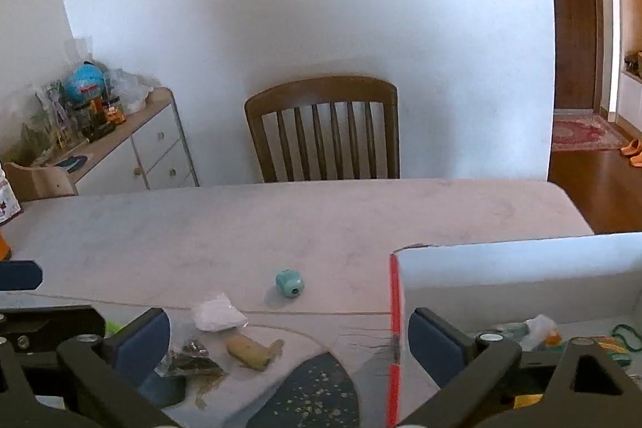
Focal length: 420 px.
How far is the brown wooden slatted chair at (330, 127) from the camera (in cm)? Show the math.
True size ≈ 44.1 cm
Edges: (249, 130), (398, 126)
Size in the image = √((398 - 249)² + (130 - 126)²) = 149 px
Depth = focal length × true size / size in the image = 420 × 44.1 / 149 = 124.3 cm
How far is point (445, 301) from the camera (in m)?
0.367
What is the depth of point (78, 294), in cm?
55.6
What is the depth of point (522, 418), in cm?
5.4
